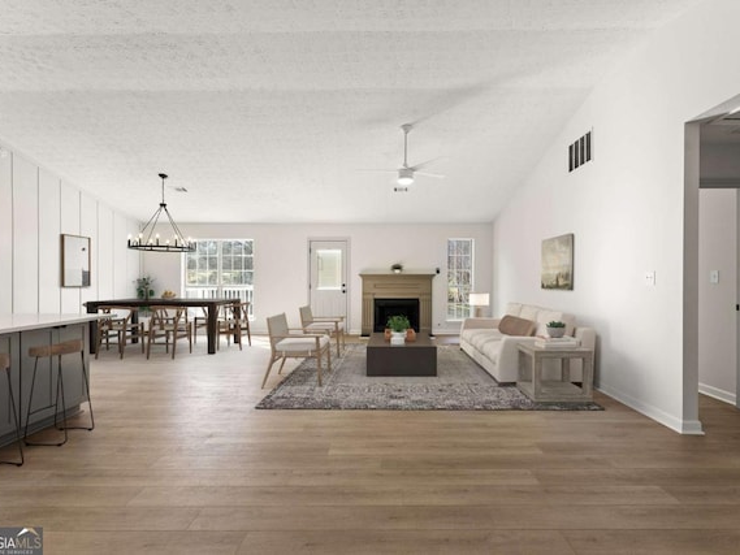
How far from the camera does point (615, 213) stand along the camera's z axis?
4367 mm

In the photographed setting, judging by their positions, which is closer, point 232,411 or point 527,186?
point 232,411

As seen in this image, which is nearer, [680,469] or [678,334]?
[680,469]

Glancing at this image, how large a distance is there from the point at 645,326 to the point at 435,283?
18.8 ft

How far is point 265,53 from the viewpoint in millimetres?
4210

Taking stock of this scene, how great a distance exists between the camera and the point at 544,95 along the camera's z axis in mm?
5026

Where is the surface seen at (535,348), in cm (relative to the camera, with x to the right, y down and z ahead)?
(163, 71, 423)

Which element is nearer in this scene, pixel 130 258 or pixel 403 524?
pixel 403 524

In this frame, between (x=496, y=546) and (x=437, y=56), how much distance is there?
13.5ft

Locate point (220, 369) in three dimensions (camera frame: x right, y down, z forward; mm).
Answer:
(-1976, 1222, 5716)

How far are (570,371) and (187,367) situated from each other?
15.9 ft

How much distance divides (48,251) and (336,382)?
18.4 ft

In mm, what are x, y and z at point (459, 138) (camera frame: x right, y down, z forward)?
(1251, -1936, 5964)

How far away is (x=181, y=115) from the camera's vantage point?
17.8 feet

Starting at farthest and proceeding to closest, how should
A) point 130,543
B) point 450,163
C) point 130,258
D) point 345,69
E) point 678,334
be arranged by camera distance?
point 130,258
point 450,163
point 345,69
point 678,334
point 130,543

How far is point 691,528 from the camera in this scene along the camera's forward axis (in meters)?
2.04

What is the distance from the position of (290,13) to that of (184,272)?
7372 millimetres

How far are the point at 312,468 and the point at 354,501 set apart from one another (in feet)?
1.56

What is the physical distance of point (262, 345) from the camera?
7.92 meters

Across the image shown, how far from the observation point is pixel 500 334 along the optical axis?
619 cm

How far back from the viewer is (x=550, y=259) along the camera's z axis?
19.7 ft

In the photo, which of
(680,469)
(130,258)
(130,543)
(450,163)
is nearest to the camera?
(130,543)

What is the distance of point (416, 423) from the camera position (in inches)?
139
